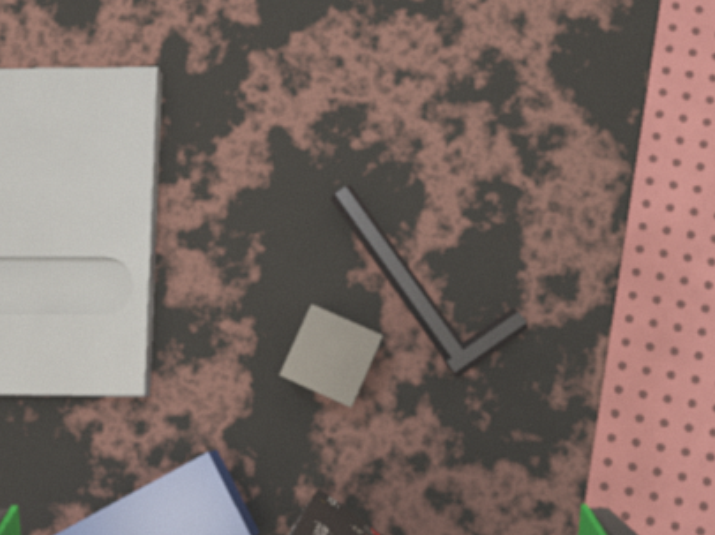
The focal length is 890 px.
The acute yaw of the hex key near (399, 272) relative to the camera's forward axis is 32°.
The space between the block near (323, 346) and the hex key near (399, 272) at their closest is 15 millimetres.
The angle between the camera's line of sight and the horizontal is 81°.
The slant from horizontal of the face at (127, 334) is 0°.
